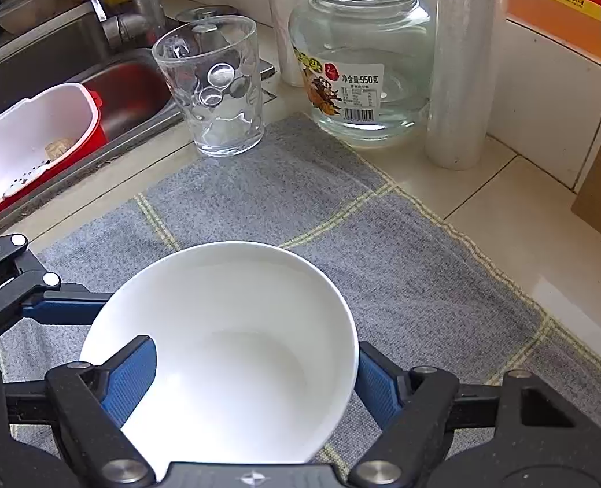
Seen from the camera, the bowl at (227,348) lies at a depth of 16.3 cm.
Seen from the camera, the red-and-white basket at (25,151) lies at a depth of 48.2 cm.
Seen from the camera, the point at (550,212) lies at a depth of 28.6 cm.
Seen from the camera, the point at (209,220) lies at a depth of 30.2 cm.
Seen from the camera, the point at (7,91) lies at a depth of 70.6 cm.
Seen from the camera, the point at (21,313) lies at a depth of 15.2 cm.
